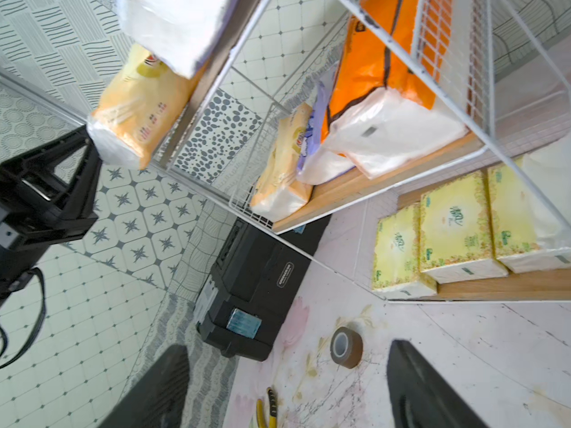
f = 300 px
the pale yellow-green pack near (458, 256) side relative to gripper (left/right):
right
